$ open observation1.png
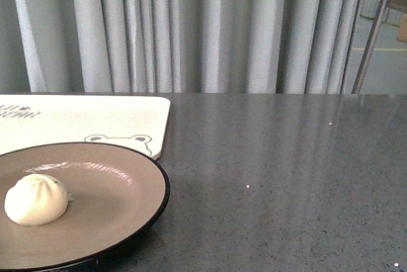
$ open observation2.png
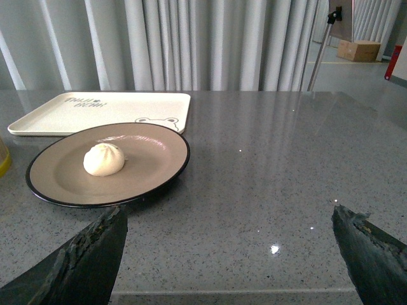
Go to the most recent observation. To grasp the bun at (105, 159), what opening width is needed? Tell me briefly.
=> 5.7 cm
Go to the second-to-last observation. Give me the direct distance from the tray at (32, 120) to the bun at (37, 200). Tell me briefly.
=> Roughly 35.6 cm.
